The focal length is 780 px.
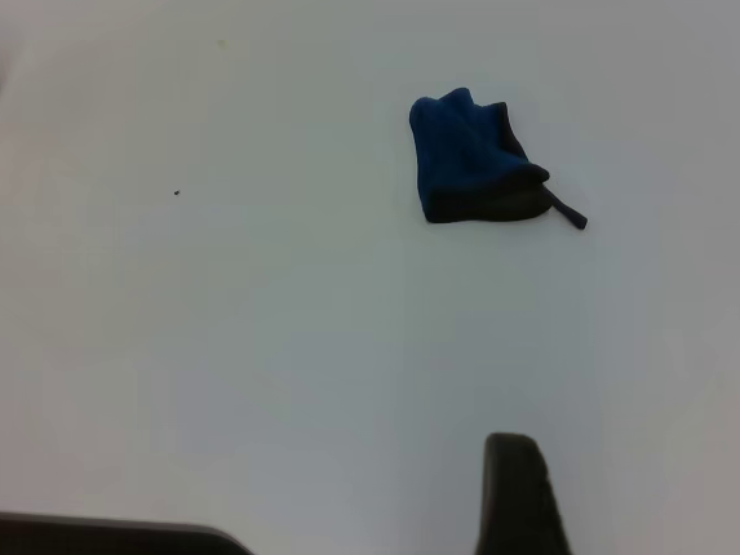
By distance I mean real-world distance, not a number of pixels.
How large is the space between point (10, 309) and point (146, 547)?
0.652ft

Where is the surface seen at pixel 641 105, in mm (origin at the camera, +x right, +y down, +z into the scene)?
(219, -140, 641)

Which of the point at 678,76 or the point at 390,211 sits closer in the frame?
the point at 390,211

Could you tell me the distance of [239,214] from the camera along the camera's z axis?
23.02 inches

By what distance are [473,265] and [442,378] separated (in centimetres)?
9.2

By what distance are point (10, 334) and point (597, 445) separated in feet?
1.279

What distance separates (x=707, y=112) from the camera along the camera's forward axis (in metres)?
0.635

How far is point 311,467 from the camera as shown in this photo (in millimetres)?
481

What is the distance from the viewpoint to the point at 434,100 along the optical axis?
2.052 ft

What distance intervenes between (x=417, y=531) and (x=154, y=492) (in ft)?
0.521

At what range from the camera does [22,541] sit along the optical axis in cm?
46.0

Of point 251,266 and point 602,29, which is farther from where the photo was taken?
point 602,29

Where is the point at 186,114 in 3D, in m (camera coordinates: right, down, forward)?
(-0.149, -0.133, 0.640)

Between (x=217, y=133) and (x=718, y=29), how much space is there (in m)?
0.439

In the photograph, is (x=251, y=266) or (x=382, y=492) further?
(x=251, y=266)

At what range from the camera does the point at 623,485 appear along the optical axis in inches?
18.65

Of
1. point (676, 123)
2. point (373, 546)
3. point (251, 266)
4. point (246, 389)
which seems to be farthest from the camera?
point (676, 123)

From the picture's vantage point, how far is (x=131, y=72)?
666mm

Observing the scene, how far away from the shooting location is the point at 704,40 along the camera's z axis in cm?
68.0

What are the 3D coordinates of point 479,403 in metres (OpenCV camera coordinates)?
(0.070, 0.080, 0.502)

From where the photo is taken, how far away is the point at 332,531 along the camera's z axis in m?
0.461

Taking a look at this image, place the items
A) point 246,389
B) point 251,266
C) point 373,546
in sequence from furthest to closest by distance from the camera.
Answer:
point 251,266
point 246,389
point 373,546

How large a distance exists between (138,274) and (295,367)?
0.136 m
